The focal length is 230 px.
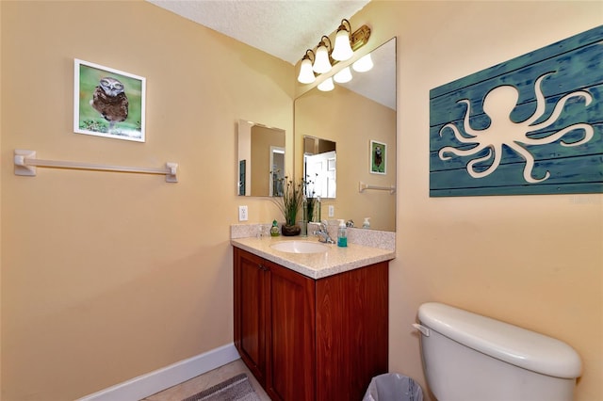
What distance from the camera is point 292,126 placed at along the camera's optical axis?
2.01 m

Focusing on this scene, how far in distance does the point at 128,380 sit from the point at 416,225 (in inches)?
73.6

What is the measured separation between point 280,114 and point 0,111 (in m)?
1.54

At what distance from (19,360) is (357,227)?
6.16 ft

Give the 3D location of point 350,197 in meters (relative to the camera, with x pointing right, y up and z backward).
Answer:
(0.34, 0.02, -1.59)

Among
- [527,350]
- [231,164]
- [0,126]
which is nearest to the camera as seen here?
[527,350]

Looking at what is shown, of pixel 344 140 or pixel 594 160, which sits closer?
pixel 594 160

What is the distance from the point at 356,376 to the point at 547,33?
1602 millimetres

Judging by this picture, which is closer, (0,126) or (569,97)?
(569,97)

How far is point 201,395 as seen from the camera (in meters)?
1.36

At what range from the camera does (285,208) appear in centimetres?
193

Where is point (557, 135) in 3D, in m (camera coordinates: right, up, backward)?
(0.88, 0.23, -0.78)

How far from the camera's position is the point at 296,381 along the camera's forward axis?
105 centimetres

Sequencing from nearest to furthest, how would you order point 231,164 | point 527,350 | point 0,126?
1. point 527,350
2. point 0,126
3. point 231,164

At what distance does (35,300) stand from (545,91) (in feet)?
7.79

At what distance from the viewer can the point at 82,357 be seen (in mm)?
1215

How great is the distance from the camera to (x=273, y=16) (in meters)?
1.49

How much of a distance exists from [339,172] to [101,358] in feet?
6.03

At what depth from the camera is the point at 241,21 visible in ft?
5.02

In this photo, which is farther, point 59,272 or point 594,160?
point 59,272

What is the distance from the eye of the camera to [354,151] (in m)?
1.56

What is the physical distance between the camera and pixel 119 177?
1298 millimetres

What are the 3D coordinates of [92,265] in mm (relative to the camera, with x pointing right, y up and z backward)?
(-1149, -360, -1240)
